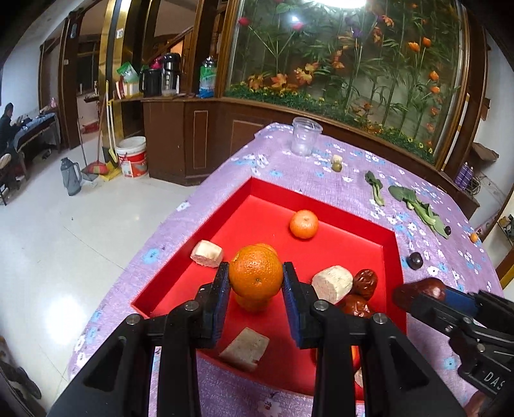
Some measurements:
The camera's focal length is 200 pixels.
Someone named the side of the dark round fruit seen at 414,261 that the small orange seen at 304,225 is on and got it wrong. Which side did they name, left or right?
right
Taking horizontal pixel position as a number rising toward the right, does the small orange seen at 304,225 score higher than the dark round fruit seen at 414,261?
no
